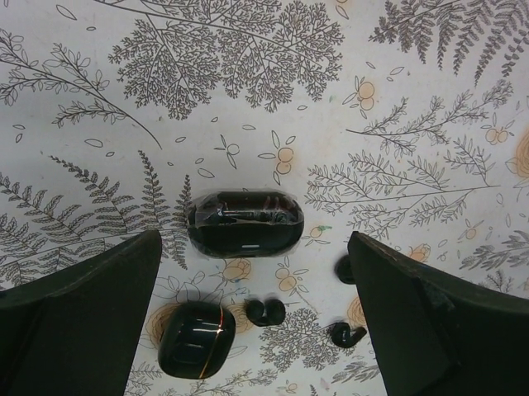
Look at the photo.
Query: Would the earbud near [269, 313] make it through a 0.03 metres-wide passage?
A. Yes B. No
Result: A
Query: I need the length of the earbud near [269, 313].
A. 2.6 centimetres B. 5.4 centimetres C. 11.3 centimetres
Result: A
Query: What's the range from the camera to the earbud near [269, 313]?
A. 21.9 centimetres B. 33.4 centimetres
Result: A
